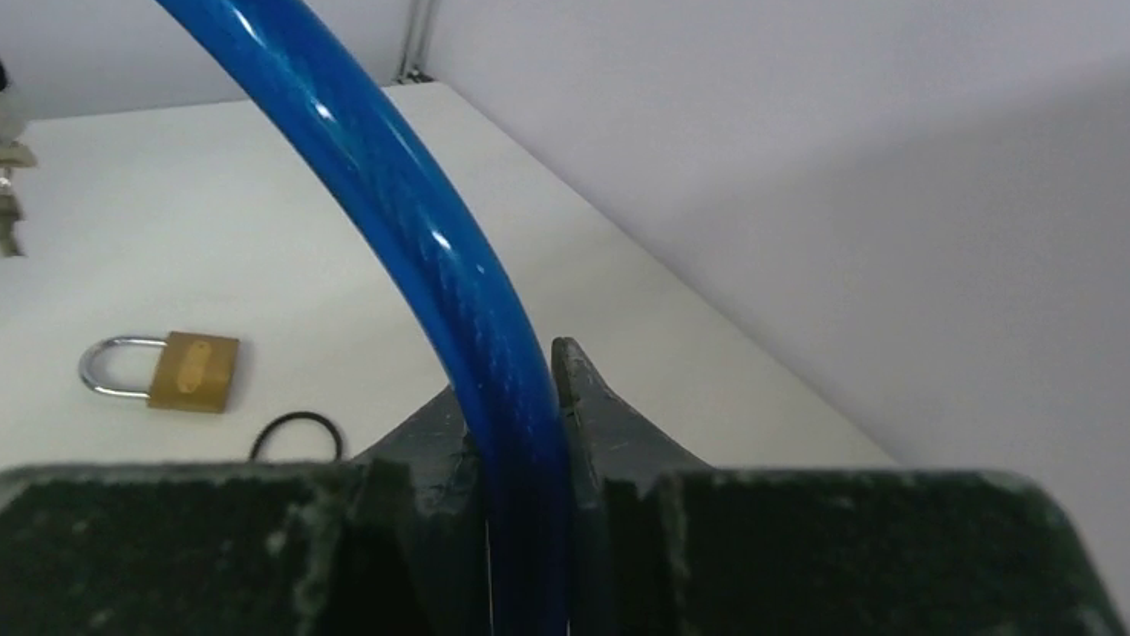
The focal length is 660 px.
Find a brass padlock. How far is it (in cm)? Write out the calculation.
Position in the image: (198, 356)
Opposite edges: (80, 362), (231, 376)
Apparent size = sqrt((231 - 80)^2 + (376 - 362)^2) = 152 px
Physical size: about 10.5 cm
Depth = focal length * physical size / apparent size = 660 * 10.5 / 152 = 45.6 cm
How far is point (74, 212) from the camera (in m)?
0.577
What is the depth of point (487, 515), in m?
0.083
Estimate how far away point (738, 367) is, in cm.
71.1
